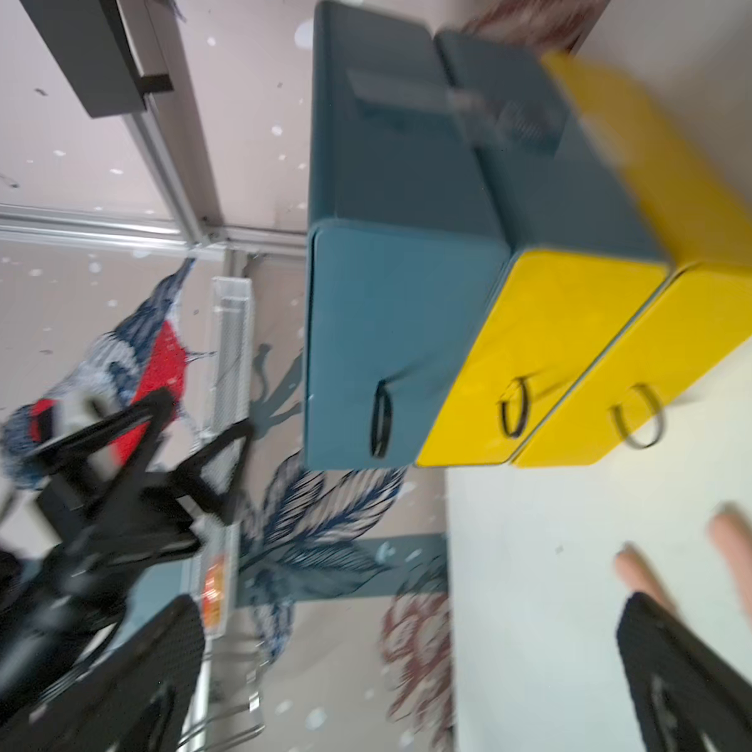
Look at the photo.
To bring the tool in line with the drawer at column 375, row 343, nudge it left.
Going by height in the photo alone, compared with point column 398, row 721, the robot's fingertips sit higher.
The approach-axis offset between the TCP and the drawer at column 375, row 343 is 11 cm.
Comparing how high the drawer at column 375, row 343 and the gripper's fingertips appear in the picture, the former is higher.
